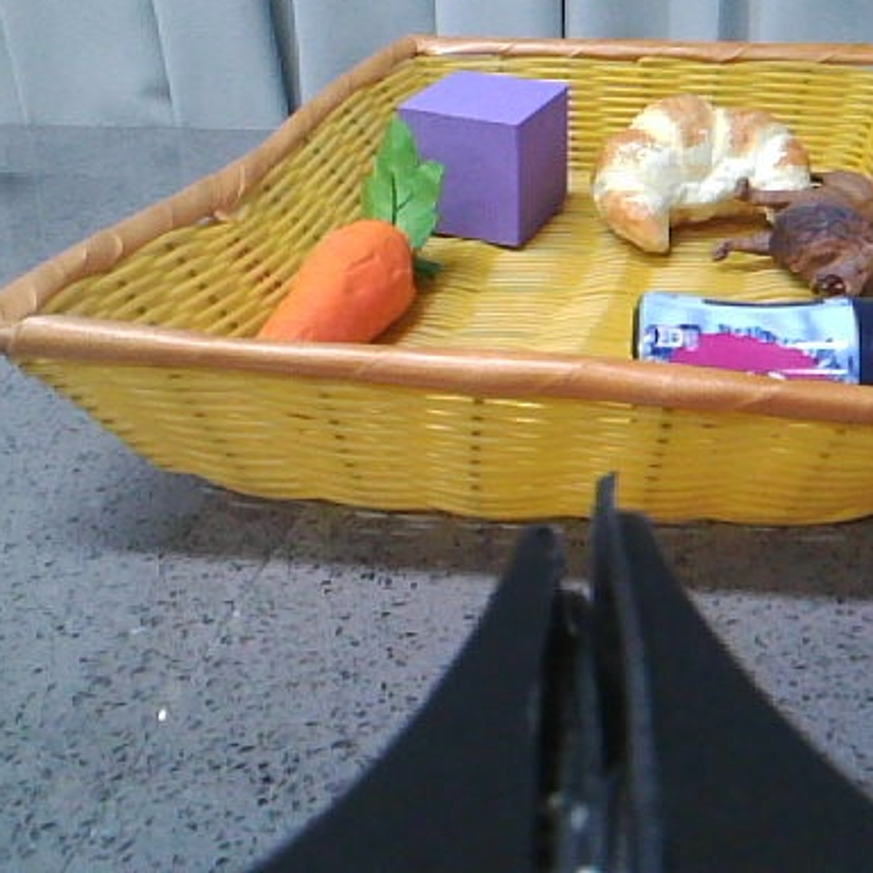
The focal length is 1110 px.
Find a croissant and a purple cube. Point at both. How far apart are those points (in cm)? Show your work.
Croissant: at (690, 162), depth ≈ 50.1 cm
Purple cube: at (484, 155), depth ≈ 49.0 cm
Gap across the image ≈ 9.2 cm
Depth gap = 50.1 - 49.0 = 1.1 cm
Straight-line distance = √(gap across the image² + depth gap²) = √(9.2² + 1.1²) = 9.3 cm
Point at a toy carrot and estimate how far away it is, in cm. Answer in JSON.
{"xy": [348, 270], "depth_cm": 39.9}
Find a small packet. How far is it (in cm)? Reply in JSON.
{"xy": [776, 336], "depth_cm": 30.7}
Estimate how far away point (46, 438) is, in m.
0.37
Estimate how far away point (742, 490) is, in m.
0.28
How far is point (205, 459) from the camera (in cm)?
30.3
